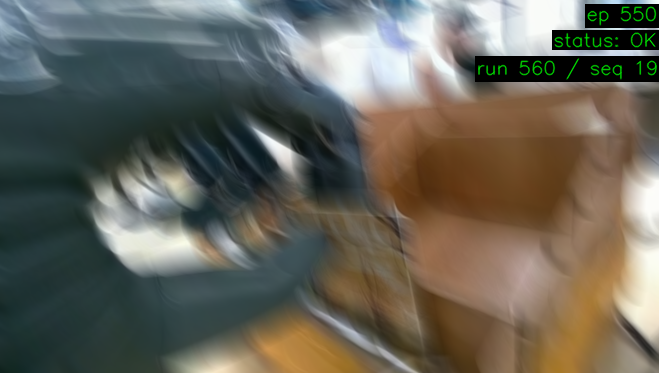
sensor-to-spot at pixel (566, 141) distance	150 millimeters
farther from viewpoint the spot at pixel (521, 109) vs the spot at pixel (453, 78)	the spot at pixel (453, 78)
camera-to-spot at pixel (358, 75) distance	503 millimeters
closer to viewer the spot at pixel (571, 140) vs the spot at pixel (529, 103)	the spot at pixel (571, 140)
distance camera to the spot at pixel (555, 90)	169 millimeters
